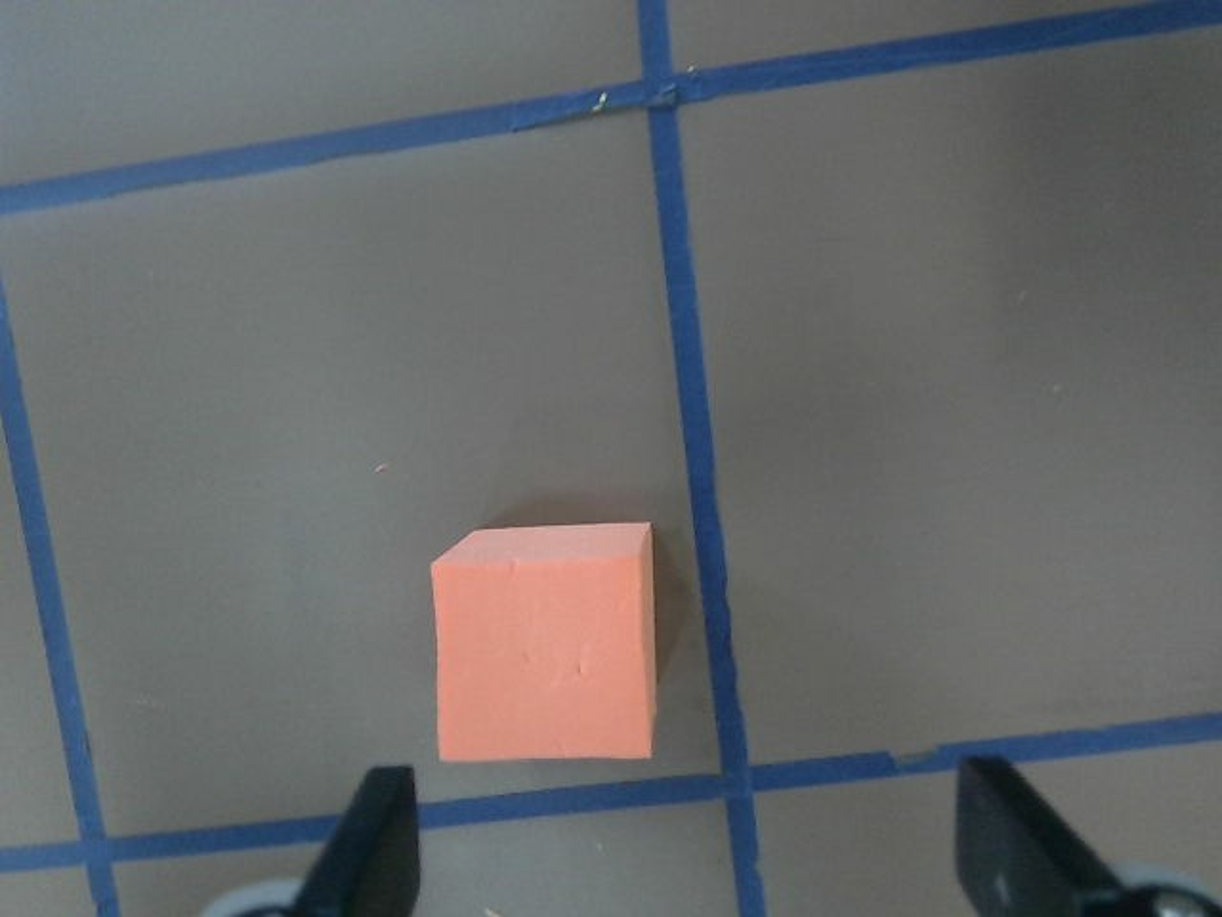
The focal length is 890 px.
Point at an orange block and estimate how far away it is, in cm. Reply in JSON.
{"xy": [545, 610], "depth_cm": 24.9}
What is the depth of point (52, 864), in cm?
32.8
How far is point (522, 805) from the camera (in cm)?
31.7
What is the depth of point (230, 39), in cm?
29.8
